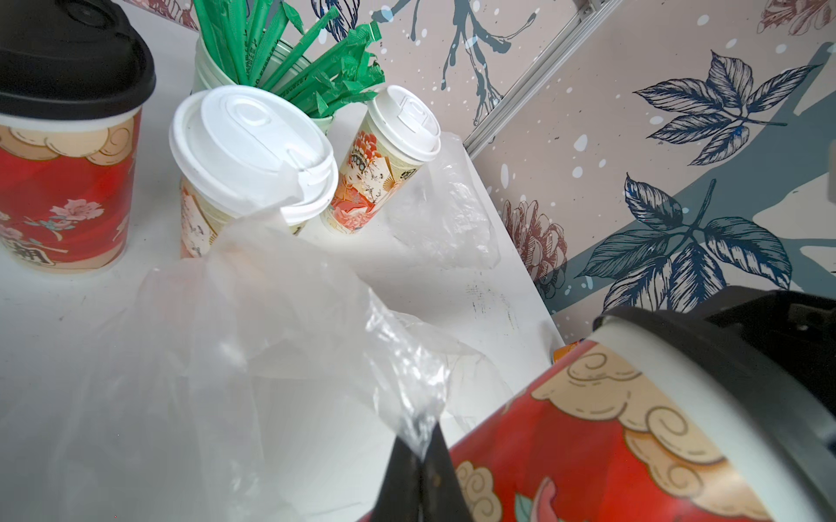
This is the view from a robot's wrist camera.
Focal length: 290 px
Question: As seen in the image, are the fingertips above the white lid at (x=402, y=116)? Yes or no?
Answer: No

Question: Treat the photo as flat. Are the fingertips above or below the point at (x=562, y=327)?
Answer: Below

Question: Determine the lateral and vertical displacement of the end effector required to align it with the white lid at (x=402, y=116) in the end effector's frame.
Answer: 0.5in to the left, then 2.8in up

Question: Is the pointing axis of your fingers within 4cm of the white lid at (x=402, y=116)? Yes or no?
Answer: No

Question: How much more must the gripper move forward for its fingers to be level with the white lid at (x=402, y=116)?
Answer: 9.8in

